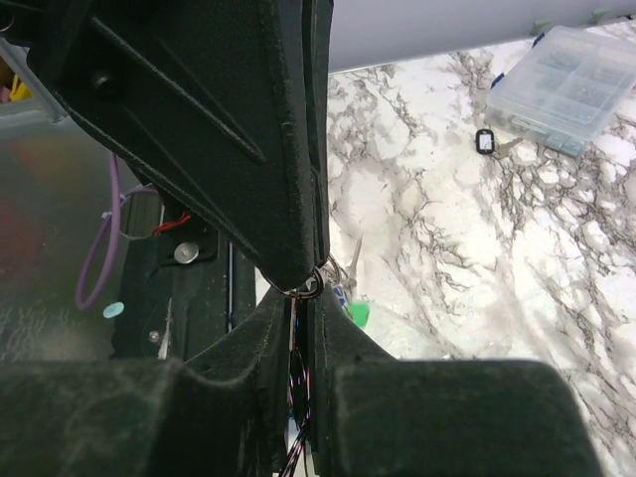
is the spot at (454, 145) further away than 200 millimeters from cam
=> Yes.
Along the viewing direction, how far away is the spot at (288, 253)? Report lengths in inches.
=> About 4.1 inches.
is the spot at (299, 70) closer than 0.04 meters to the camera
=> No.
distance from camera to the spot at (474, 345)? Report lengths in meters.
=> Estimated at 0.358 meters.
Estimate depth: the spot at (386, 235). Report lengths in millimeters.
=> The spot at (386, 235) sits about 441 millimeters away.
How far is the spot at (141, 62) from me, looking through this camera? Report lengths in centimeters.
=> Roughly 8.7 centimeters.
